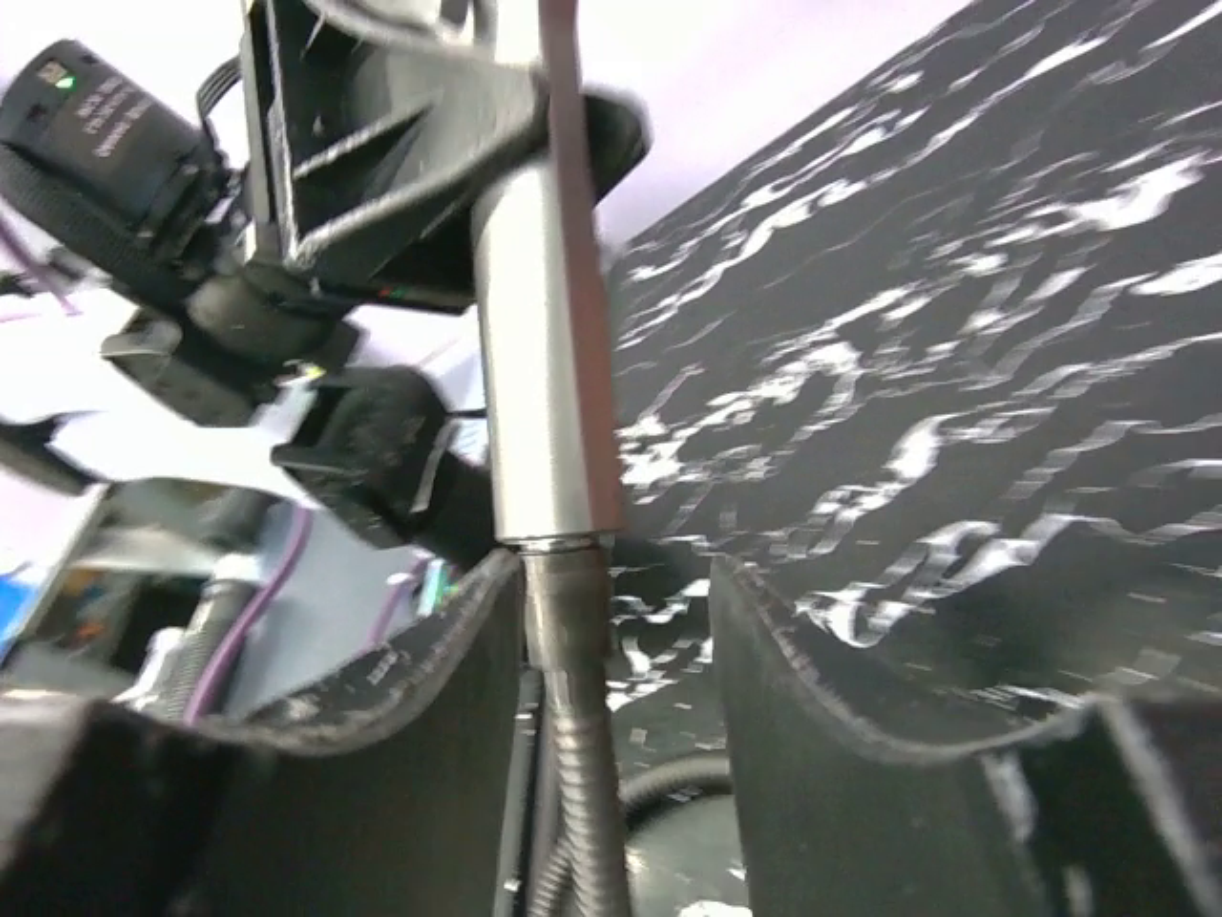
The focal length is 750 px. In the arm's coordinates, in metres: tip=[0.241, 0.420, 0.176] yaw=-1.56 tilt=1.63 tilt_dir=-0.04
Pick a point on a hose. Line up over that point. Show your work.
Hose: at (701, 772)
Going straight down, the gripper lands at: (935, 802)
Gap right in the image ≈ -0.088 m
Gap up in the image ≈ 0.033 m
Image right, in the arm's axes = (cos(yaw), sin(yaw)) = (cos(-1.56), sin(-1.56)) = (0.011, -1.000)
Image up, in the arm's axes = (-sin(yaw), cos(yaw)) = (1.000, 0.011)
Move = gap right * image right + gap up * image up = -0.088 * (0.011, -1.000) + 0.033 * (1.000, 0.011) = (0.032, 0.088) m
Target = tip + move = (0.241, 0.420) + (0.032, 0.088) = (0.273, 0.508) m
Length of the move = sqrt(0.032^2 + 0.088^2) = 0.094 m
Already lined up (within 0.02 m)? 0.094 >= 0.02, so no
